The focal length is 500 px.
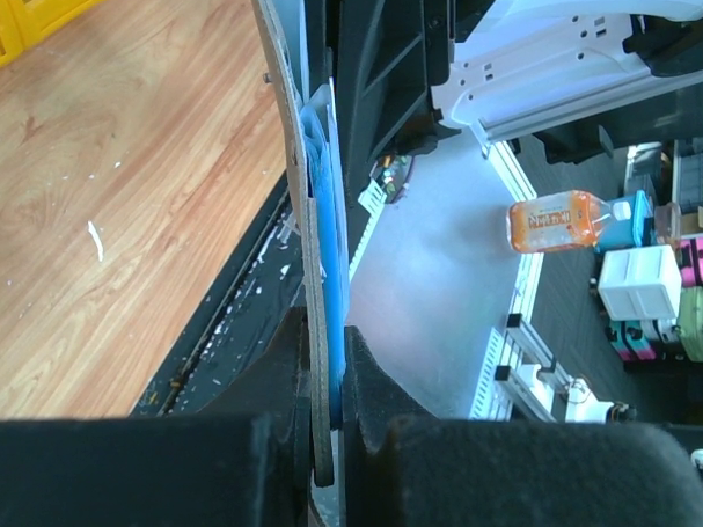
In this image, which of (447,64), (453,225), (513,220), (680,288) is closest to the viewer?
(447,64)

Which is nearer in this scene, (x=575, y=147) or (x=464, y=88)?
(x=464, y=88)

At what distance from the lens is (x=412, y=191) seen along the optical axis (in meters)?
0.76

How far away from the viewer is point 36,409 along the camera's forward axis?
14.38 inches

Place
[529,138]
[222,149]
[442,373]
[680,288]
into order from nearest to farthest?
1. [222,149]
2. [442,373]
3. [529,138]
4. [680,288]

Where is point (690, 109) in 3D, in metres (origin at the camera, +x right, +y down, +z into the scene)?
(1.558, -0.708, 2.343)

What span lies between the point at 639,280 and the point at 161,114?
3.95m

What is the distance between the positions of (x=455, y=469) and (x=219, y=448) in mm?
16

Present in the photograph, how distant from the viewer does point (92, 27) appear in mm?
430

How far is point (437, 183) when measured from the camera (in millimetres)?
816

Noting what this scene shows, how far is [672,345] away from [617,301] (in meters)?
0.61

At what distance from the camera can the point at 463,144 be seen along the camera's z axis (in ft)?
2.94

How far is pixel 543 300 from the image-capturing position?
3231 mm

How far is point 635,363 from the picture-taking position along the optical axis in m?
4.28

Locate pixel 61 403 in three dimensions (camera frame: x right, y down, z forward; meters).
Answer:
(-0.227, 0.110, 0.378)

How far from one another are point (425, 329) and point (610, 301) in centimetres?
368.6

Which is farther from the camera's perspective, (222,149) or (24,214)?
(222,149)

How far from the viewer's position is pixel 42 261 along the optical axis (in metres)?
0.38

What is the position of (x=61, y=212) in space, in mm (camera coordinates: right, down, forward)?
(-235, -41, 394)

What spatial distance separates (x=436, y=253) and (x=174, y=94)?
1.507ft

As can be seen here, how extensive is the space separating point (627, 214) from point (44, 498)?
0.98 m

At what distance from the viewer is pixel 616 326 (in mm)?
4092

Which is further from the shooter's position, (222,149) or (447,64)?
(222,149)
